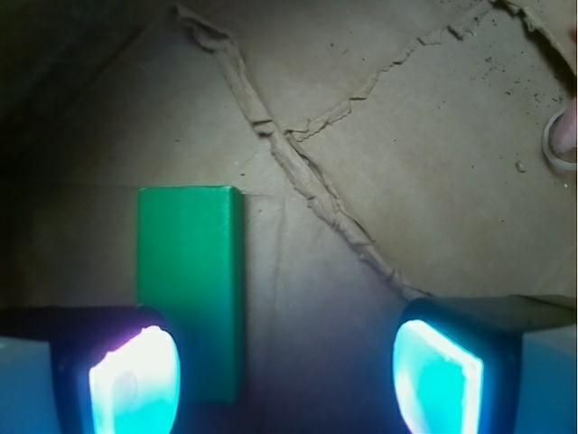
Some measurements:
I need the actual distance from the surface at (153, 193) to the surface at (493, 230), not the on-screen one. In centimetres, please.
I get 9 centimetres.

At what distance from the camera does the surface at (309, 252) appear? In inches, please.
I'd say 3 inches.

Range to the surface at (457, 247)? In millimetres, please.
81 millimetres, roughly.

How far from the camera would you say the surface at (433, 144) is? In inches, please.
I'd estimate 3 inches.

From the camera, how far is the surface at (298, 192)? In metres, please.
0.09 metres or so.

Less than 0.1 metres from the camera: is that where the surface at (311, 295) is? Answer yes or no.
Yes.

